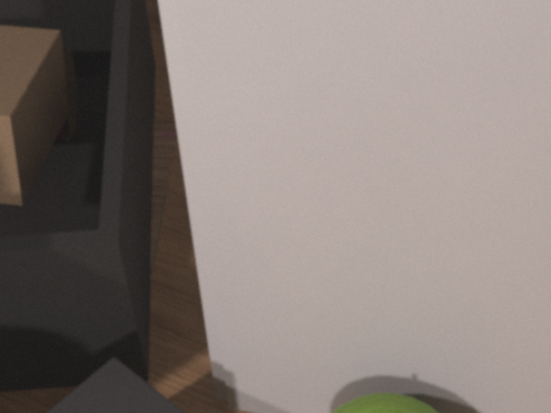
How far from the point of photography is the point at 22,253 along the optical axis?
53.0 centimetres

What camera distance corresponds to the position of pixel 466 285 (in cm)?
47.6

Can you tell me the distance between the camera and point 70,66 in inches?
28.26

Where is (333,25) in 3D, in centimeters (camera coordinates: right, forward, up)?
(2.2, 39.2, 6.8)

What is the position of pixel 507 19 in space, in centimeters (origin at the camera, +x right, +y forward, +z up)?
(8.2, 37.3, 6.6)

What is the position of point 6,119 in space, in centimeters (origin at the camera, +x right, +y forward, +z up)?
(-14.6, 56.5, 4.7)

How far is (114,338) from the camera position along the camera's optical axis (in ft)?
1.919

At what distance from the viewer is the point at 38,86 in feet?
1.997

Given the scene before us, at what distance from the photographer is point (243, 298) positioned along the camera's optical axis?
0.524 meters

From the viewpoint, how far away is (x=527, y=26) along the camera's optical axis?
373mm

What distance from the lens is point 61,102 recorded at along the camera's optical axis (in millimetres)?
661

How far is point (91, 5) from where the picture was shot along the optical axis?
2.522 feet
